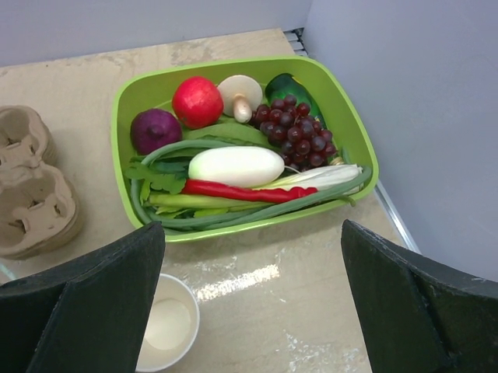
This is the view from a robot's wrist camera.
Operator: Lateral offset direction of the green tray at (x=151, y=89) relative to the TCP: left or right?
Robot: left
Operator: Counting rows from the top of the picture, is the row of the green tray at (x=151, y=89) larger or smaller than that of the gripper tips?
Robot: smaller
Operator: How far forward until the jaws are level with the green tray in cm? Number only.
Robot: 34.7
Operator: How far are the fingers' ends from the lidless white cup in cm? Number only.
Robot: 29.7
